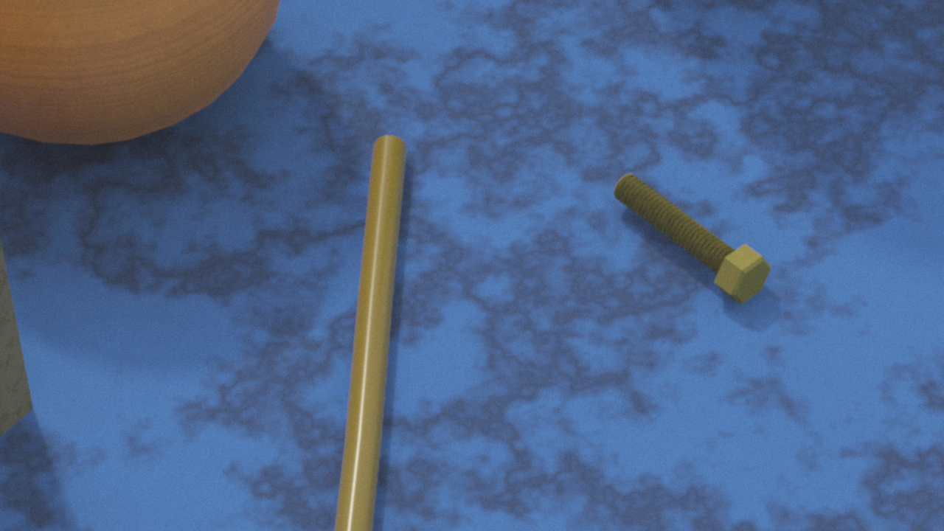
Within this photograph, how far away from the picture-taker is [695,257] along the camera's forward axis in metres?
0.588

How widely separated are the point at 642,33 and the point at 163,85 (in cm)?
10.9

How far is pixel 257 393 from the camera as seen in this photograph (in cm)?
57.2

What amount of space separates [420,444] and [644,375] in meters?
0.044

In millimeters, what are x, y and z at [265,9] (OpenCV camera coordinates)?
(-40, -49, 594)

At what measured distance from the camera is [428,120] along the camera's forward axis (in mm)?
621

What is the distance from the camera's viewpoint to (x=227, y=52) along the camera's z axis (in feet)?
1.932

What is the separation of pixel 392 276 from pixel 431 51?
0.224 feet

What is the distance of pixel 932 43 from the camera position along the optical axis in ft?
2.079

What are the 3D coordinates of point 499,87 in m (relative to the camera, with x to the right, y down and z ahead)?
(0.006, -0.036, 0.628)

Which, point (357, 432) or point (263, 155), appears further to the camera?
point (263, 155)

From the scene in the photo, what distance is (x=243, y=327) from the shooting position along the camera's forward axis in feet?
1.915

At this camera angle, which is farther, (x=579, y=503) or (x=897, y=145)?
(x=897, y=145)

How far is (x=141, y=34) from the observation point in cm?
57.3

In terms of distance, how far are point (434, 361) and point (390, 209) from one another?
36mm

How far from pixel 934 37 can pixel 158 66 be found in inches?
6.45

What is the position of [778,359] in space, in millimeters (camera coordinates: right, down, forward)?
(57, 18, 575)

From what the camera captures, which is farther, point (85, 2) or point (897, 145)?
point (897, 145)

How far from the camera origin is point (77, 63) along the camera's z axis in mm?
574

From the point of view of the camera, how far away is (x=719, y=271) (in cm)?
58.1

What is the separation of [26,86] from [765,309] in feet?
0.476
